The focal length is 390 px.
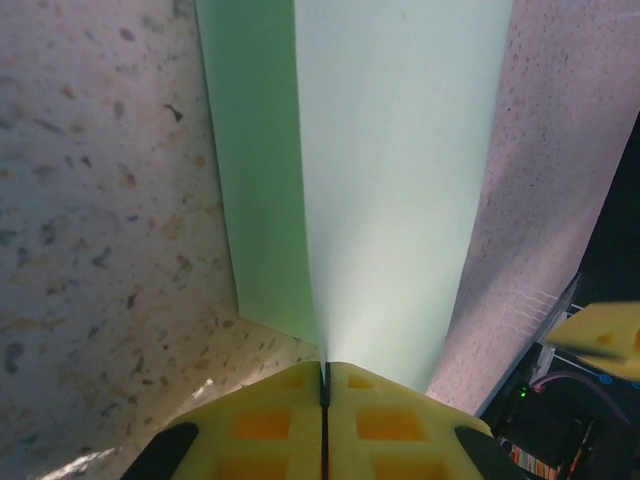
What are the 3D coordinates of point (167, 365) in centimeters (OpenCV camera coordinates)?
(-3.0, 2.5, 7.7)

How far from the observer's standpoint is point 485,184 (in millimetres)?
171

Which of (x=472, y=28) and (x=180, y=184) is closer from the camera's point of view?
(x=180, y=184)

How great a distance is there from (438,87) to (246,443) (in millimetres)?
99

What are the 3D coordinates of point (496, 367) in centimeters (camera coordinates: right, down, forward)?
(16.1, 11.6, 35.2)

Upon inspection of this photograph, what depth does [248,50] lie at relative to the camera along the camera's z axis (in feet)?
0.197

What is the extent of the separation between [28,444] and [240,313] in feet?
0.136

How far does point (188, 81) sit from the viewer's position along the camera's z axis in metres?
0.061

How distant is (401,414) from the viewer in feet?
0.221

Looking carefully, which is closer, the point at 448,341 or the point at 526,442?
the point at 448,341

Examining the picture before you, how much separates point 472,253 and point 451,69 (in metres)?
0.104

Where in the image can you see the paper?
(401, 180)

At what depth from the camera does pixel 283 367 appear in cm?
10.6

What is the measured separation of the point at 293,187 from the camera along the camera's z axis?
0.071 meters

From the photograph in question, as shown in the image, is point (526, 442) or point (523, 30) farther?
point (526, 442)

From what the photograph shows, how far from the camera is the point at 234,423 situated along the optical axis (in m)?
0.063

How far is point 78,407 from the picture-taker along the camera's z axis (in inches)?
2.59

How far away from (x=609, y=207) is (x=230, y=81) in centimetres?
69.0
